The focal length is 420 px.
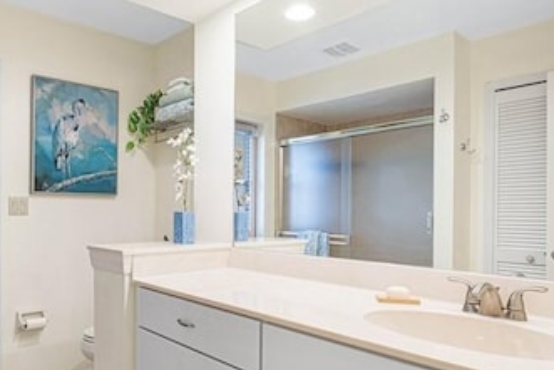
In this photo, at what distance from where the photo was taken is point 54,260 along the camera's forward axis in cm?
238

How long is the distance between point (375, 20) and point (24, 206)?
2.06 meters

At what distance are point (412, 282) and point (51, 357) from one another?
2150mm

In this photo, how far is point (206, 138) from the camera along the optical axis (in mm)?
2182

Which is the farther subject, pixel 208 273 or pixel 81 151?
pixel 81 151

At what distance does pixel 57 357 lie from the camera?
2.36 meters

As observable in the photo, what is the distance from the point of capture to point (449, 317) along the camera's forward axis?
4.07 feet

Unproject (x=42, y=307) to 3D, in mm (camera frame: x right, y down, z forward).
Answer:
(-1435, 745, 2307)

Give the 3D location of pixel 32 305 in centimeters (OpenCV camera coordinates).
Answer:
(-147, 72, 226)

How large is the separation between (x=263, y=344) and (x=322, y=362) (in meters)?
0.18

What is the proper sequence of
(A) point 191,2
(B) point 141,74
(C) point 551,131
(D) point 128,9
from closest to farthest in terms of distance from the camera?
(C) point 551,131, (A) point 191,2, (D) point 128,9, (B) point 141,74

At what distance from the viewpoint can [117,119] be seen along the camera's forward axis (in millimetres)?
2738

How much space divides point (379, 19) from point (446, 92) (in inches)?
14.7

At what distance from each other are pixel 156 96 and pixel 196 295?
1897mm

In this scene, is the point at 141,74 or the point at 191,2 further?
the point at 141,74

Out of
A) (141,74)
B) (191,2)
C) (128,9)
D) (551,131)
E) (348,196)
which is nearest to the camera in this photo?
(551,131)

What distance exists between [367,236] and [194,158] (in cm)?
99

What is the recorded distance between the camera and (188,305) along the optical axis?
133 centimetres

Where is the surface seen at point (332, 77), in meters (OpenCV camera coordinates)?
(0.20, -0.42, 1.79)

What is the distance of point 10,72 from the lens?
2.25m

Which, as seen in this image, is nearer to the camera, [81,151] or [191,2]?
[191,2]

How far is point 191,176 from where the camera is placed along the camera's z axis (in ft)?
7.80

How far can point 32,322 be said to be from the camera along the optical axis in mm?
2184
